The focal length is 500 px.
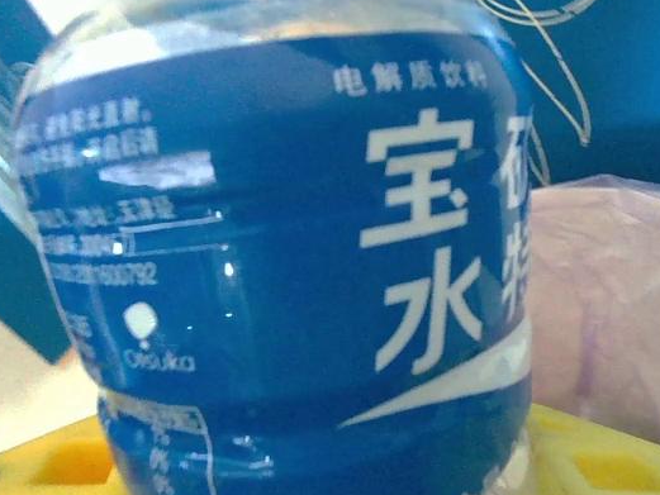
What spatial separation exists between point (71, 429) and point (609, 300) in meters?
0.293

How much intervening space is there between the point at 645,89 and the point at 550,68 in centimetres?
4.7

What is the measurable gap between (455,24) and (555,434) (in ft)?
0.196

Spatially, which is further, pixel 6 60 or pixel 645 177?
pixel 6 60

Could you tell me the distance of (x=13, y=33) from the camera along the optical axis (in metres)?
0.466

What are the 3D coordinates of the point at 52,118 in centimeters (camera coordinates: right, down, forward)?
(-3.2, -1.5, 5.9)

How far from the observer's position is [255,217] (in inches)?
2.08

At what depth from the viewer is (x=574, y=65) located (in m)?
0.252

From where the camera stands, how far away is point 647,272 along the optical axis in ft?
0.845

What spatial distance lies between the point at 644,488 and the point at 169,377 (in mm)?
63

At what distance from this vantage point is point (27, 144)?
0.061m

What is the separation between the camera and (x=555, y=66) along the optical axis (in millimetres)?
257

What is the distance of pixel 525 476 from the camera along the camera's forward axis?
66mm

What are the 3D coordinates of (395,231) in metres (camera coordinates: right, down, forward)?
(0.007, -0.002, 0.055)

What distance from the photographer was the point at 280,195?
53 mm

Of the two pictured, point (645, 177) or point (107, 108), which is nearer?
point (107, 108)

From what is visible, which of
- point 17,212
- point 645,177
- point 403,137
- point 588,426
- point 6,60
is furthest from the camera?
point 17,212

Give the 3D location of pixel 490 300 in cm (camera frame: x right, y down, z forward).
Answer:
(2.1, 0.7, 6.3)

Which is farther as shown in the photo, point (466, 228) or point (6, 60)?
point (6, 60)

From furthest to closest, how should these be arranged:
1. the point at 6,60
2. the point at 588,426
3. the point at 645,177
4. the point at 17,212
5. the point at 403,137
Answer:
the point at 17,212
the point at 6,60
the point at 645,177
the point at 588,426
the point at 403,137

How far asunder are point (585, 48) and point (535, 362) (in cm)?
21.0

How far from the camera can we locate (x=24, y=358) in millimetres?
684

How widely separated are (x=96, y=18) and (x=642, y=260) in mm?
276
